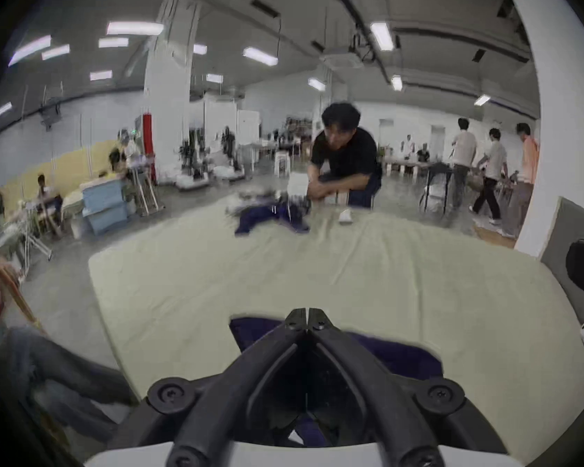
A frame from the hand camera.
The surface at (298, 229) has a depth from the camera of seventy-seven centimetres.
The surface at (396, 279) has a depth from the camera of fifty centimetres.
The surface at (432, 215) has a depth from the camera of two hundred thirty-nine centimetres.
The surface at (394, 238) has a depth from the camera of seventy-two centimetres.
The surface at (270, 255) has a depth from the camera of sixty-two centimetres.
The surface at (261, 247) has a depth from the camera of sixty-six centimetres.
